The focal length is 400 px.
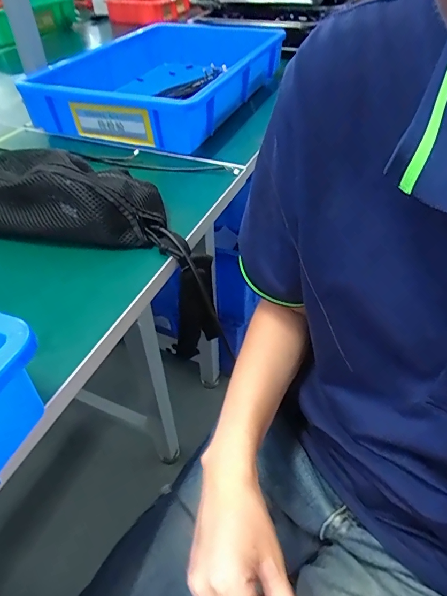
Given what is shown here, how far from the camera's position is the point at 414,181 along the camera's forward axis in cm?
21.2

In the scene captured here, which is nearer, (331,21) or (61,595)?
(331,21)

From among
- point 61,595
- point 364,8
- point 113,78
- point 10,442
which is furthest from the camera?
point 61,595

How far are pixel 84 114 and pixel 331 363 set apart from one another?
18.41 inches

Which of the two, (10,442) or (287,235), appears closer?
(10,442)

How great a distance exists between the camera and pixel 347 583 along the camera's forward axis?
35.5 cm

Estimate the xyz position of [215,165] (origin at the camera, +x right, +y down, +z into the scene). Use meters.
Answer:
(-0.010, -0.173, 0.518)

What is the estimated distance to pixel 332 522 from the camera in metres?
0.361

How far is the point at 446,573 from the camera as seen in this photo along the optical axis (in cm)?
33.3

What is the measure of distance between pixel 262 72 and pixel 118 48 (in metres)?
0.263

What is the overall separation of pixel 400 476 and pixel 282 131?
0.286 metres

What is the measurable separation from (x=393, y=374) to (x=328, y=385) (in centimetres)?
6.5

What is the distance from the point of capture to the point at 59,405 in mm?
296

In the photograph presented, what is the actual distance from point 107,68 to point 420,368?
70.7 cm

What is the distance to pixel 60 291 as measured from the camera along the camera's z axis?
1.256ft

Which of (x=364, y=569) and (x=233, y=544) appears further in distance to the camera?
(x=364, y=569)

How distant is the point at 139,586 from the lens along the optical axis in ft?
1.297

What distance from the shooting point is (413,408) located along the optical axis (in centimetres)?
30.9

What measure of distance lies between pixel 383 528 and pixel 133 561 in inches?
9.91

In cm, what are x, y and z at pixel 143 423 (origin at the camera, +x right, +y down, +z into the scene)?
(-18.6, 29.1, 91.9)

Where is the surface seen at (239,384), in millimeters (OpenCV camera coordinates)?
(14, 79, 366)

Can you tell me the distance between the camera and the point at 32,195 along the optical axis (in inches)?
15.93

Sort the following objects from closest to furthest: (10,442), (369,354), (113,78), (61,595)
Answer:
(10,442) → (369,354) → (113,78) → (61,595)
